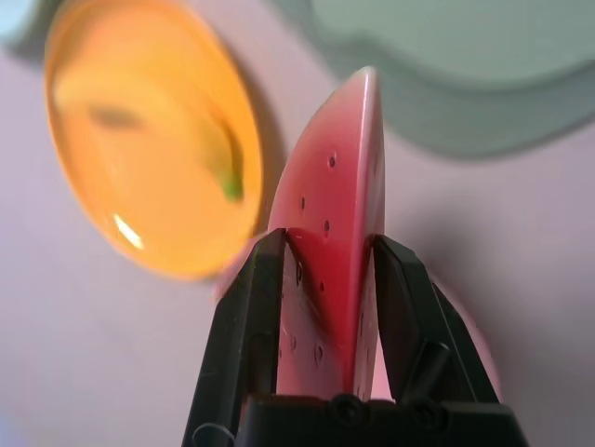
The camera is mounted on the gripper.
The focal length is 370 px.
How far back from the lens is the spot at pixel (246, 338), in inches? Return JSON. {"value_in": 3.1}
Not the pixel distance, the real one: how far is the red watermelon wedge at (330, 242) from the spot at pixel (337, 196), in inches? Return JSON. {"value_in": 0.5}
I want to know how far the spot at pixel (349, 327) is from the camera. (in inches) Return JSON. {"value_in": 3.9}
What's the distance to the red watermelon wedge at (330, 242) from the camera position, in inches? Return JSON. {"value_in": 4.2}
